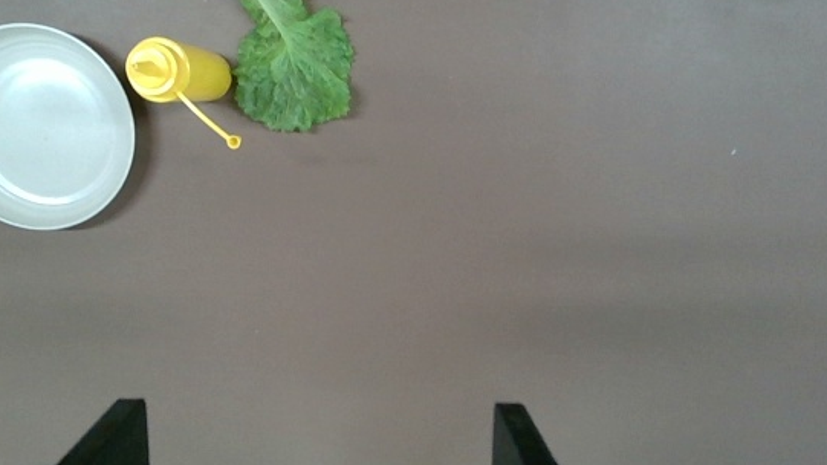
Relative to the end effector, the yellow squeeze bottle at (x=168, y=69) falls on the left.
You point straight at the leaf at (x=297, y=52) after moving 48 mm left and 152 mm up.
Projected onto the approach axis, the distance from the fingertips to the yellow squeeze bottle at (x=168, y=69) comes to 282 mm.
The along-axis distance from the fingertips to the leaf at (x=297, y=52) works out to 408 mm.
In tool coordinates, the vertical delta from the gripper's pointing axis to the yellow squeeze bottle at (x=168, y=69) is 124 mm up.
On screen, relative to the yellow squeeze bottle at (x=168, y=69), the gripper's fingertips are lower.
